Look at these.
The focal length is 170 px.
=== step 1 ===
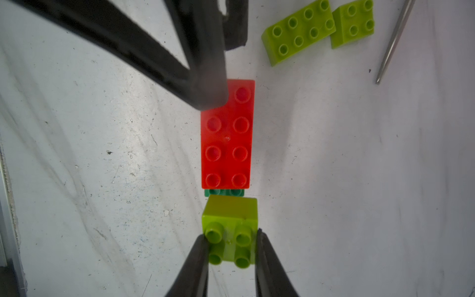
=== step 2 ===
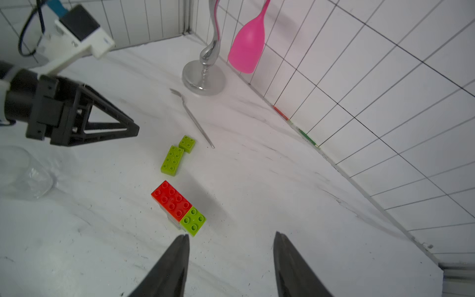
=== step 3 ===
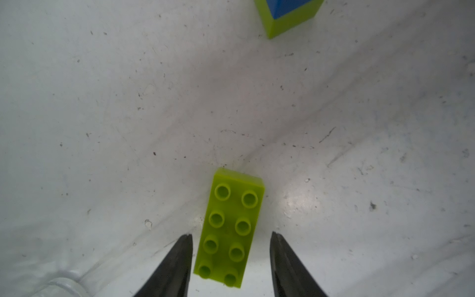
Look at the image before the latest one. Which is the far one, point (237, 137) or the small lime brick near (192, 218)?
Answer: Between point (237, 137) and the small lime brick near (192, 218), the more distant from the lens is point (237, 137).
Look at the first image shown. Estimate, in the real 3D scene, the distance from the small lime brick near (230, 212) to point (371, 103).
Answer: A string stretched from the small lime brick near (230, 212) to point (371, 103) would measure 21.7 cm.
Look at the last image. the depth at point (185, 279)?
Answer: The camera is separated from point (185, 279) by 8.5 cm.
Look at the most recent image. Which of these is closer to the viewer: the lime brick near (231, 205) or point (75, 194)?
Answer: Comparing how far the lime brick near (231, 205) and point (75, 194) are from the camera, the nearer is the lime brick near (231, 205).
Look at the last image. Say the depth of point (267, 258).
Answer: Point (267, 258) appears at a camera distance of 12.0 cm.
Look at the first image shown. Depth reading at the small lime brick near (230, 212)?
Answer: The small lime brick near (230, 212) is at a depth of 9.3 cm.
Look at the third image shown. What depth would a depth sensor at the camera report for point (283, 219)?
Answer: From where the picture was taken, point (283, 219) is about 11.6 cm away.
